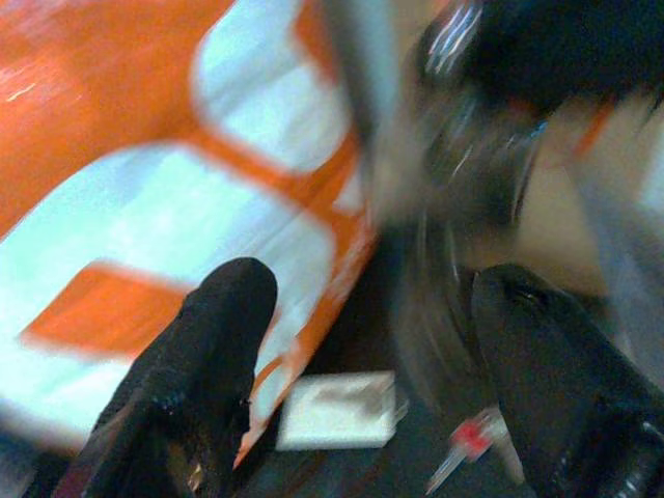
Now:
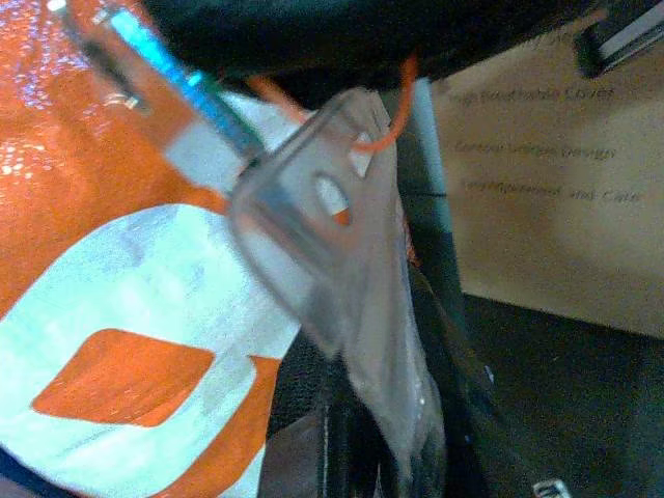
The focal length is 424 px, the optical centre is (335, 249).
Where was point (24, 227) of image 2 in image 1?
[22, 156]
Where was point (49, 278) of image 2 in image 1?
[43, 209]
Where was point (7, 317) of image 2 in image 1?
[0, 246]
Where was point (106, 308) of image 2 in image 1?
[97, 242]
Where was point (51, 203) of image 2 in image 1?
[49, 135]
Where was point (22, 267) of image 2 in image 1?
[18, 195]
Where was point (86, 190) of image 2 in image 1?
[83, 125]
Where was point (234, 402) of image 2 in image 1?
hidden
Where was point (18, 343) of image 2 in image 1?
[9, 273]
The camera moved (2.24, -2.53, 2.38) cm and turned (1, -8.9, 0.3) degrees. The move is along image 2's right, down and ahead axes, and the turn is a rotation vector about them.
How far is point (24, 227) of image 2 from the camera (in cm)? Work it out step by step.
Match in image 1: (22, 156)
Lens distortion: small
Without the rotation = (22, 156) rotated by (-1, 8.9, -0.3) degrees = (114, 173)
Disparity in x = 114 - 24 = 90 px
Pixels from centre = 114 - 335 = -221 px
Depth = (focal length * move right - pixels from centre * move ahead) / disparity = (424 * 2.24 - (-221) * 2.38) / 90 = (949.76 - (-525.98)) / 90 = 1475.74 / 90 = 16.4 cm
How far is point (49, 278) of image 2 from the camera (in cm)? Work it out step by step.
Match in image 1: (43, 209)
Lens distortion: small
Without the rotation = (43, 209) rotated by (-1, 8.9, -0.3) degrees = (132, 221)
Disparity in x = 132 - 49 = 83 px
Pixels from centre = 132 - 335 = -203 px
Depth = (focal length * move right - pixels from centre * move ahead) / disparity = (424 * 2.24 - (-203) * 2.38) / 83 = (949.76 - (-483.14)) / 83 = 1432.9 / 83 = 17.3 cm
